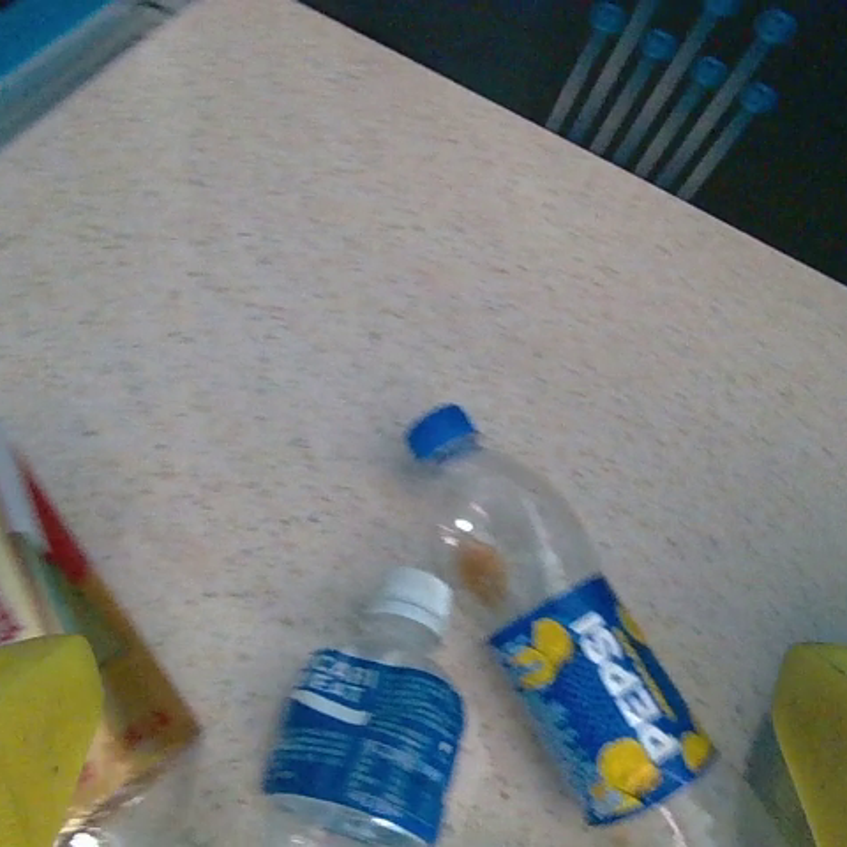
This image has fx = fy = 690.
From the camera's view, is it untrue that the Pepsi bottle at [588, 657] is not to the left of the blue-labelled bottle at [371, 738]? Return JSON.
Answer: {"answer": "no"}
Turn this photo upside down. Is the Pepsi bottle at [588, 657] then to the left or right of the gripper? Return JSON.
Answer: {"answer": "left"}
